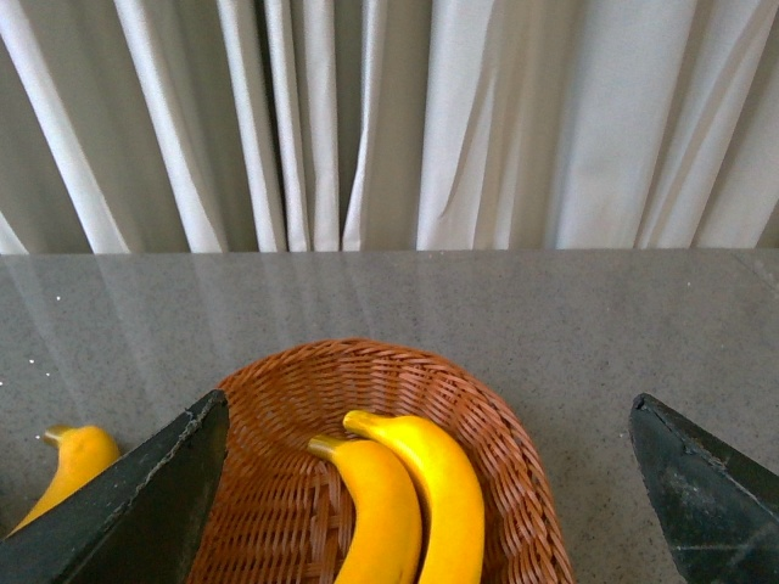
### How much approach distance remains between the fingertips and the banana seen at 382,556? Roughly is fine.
7 centimeters

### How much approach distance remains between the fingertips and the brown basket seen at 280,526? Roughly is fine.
11 centimeters

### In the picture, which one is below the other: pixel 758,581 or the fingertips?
pixel 758,581

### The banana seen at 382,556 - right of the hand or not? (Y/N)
N

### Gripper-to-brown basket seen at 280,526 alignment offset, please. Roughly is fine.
8 centimeters to the left and 21 centimeters down

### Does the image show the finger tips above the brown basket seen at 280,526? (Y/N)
Y

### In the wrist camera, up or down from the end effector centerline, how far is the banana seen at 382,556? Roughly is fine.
17 centimeters down

